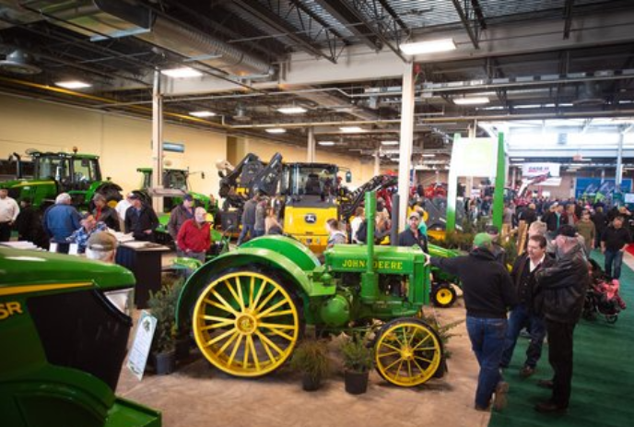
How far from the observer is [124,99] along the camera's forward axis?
16531 mm

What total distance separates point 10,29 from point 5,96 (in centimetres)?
442

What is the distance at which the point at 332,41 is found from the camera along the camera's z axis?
10516 mm

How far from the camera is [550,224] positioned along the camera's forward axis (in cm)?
1091

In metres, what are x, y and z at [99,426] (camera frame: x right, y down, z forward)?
(-0.82, 0.81, 1.69)

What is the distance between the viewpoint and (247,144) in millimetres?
24250

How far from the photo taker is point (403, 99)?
1027 cm

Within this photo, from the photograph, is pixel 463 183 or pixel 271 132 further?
pixel 463 183

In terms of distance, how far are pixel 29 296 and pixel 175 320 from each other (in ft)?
9.00

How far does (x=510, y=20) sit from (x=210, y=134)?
15.6m

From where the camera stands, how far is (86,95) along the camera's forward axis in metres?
14.6

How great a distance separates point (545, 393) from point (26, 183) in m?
11.5

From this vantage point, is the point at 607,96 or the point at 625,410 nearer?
the point at 625,410

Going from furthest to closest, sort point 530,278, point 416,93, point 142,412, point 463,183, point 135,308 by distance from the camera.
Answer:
point 463,183 > point 416,93 > point 135,308 > point 530,278 > point 142,412

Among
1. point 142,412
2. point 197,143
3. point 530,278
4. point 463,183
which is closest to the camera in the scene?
point 142,412

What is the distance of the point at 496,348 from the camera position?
347cm

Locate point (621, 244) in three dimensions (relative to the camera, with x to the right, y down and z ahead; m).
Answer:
(5.60, 0.58, 8.21)

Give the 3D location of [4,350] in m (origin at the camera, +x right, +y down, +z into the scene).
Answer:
(-0.96, 0.42, 1.37)

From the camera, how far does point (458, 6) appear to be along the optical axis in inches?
287

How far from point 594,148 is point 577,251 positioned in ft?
86.2

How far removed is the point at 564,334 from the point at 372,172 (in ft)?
119

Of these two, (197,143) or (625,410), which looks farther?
(197,143)

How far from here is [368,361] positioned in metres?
3.81
